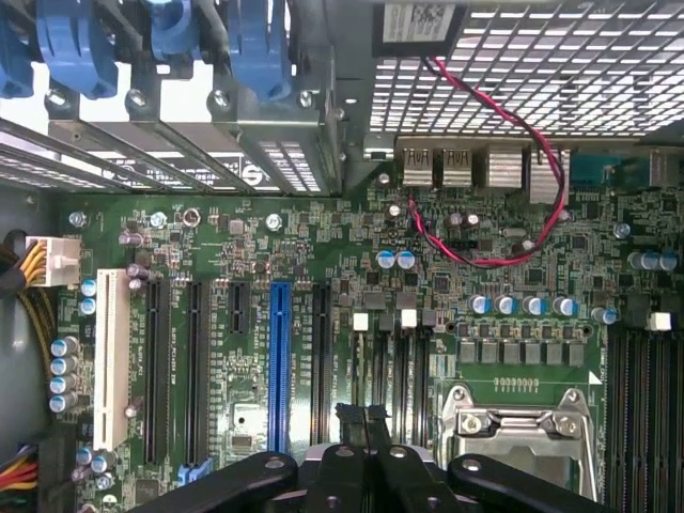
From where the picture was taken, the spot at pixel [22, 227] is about 20 cm away.
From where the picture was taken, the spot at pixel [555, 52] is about 10 cm away.
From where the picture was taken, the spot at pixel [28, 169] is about 16 cm away.
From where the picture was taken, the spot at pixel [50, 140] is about 12 cm away.
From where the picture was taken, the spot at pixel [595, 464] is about 20 cm away.
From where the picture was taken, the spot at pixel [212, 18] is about 9 cm away.
